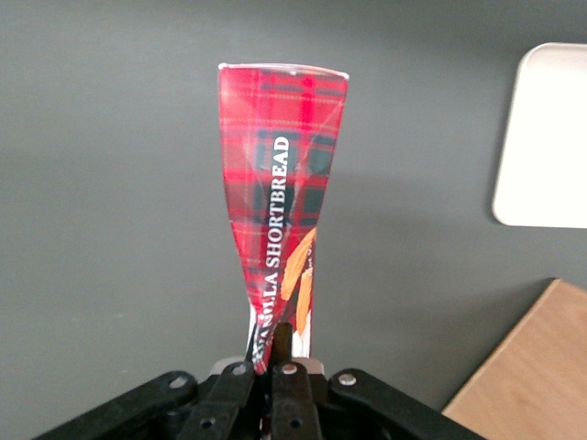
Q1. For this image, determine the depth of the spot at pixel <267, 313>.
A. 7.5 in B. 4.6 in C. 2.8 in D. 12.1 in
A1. B

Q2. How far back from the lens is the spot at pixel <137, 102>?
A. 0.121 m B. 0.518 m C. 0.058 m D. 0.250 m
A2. B

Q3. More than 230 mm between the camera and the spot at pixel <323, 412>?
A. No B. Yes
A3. A

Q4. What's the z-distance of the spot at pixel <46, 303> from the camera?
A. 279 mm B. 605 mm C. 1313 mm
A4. B

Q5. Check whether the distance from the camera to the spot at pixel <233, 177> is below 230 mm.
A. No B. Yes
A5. B

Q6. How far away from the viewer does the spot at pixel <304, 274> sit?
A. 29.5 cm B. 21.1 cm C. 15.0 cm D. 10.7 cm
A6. C

